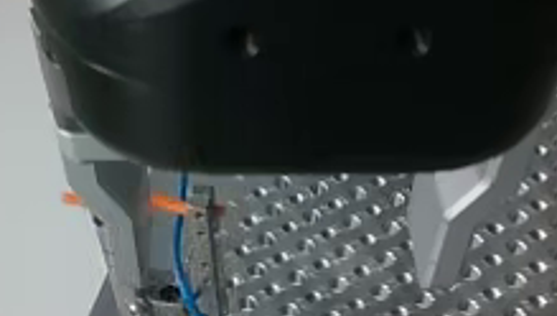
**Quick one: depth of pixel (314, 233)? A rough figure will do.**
15 in.

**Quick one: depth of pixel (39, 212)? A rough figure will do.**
17 in.

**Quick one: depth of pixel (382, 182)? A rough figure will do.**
16 in.

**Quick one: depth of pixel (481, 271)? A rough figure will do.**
15 in.

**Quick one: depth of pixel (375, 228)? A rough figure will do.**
15 in.

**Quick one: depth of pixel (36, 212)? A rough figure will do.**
17 in.

